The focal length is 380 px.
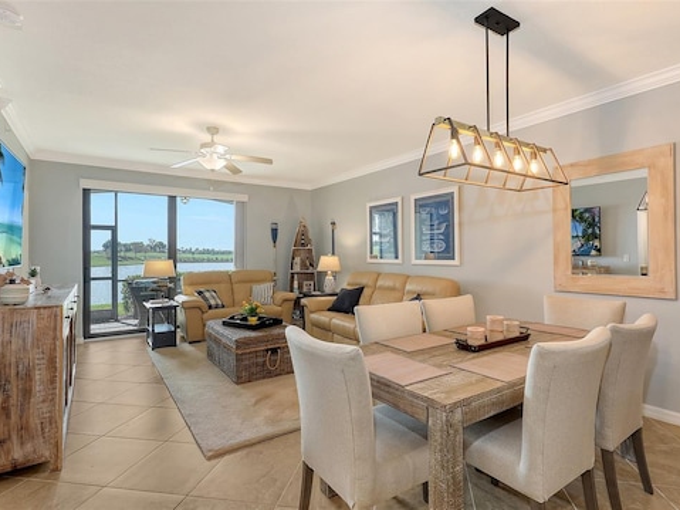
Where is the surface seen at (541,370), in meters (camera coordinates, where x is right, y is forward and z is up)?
(0.72, 1.33, -0.41)

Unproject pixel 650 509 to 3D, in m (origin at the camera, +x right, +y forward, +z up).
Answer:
(1.51, 1.80, -1.23)

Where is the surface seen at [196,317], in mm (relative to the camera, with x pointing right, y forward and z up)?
(-1930, 5249, -845)

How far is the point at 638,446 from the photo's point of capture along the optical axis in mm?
1907

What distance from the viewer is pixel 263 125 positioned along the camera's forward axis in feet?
12.8

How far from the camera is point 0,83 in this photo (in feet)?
9.85

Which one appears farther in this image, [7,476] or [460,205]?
[460,205]

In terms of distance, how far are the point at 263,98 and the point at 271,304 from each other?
3.25m

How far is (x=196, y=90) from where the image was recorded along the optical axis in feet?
10.1

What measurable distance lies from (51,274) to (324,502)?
196 inches

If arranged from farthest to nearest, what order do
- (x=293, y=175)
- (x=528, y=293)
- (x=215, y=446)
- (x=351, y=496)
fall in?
(x=293, y=175) → (x=528, y=293) → (x=215, y=446) → (x=351, y=496)

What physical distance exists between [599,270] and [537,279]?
1.73 ft

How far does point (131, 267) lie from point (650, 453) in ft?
20.6

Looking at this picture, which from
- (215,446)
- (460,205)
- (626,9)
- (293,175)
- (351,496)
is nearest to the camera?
(351,496)

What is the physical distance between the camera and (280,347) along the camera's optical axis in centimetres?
388

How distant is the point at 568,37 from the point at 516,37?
0.31 m

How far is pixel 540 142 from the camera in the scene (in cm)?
349

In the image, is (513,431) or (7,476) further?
(7,476)

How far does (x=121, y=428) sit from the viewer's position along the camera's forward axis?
281 centimetres

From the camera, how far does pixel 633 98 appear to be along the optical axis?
2850mm

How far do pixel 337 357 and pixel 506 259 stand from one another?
2979 millimetres

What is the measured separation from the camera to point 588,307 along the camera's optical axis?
2527 mm
